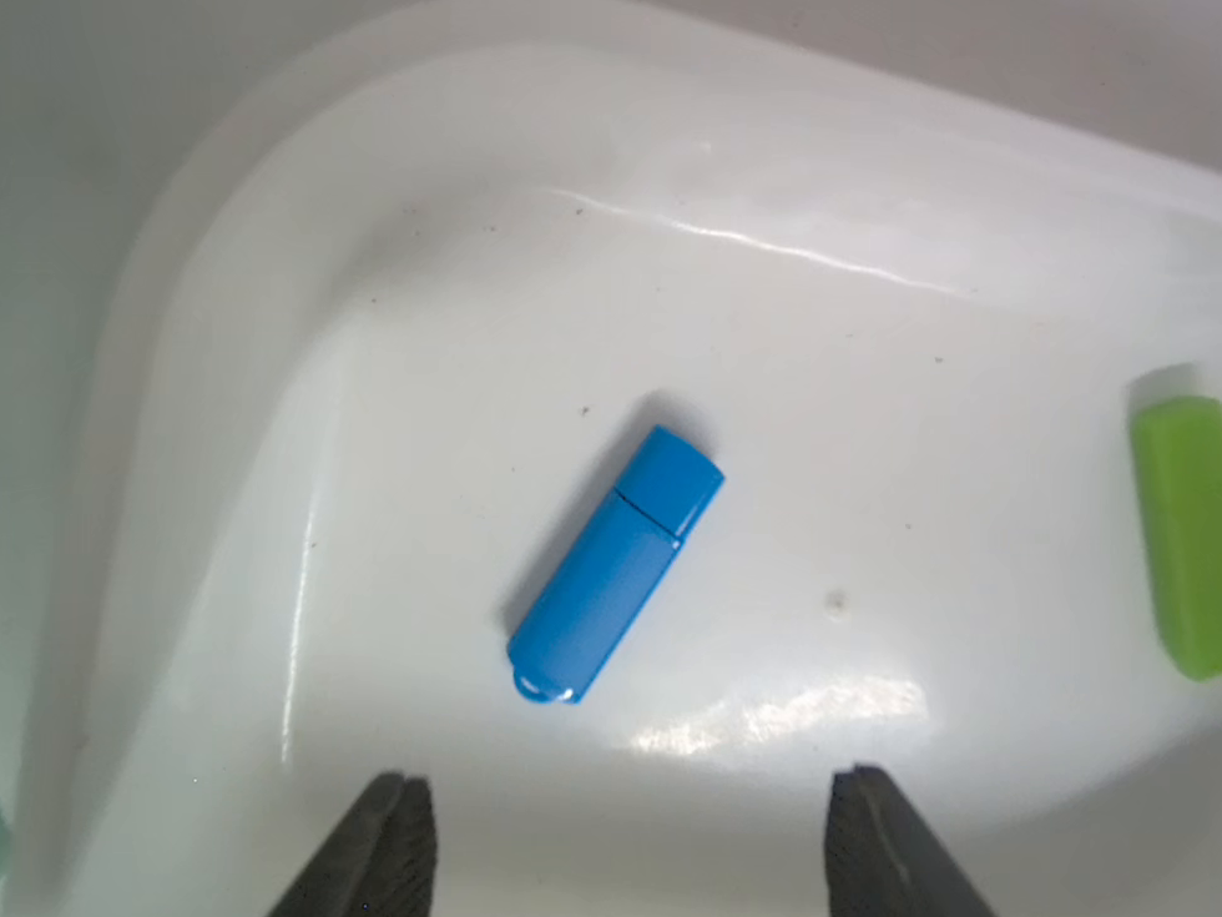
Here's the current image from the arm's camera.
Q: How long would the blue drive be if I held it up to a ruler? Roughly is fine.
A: 5 cm
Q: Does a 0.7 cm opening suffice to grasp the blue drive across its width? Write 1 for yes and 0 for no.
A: 0
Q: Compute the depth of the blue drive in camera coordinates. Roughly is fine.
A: 16 cm
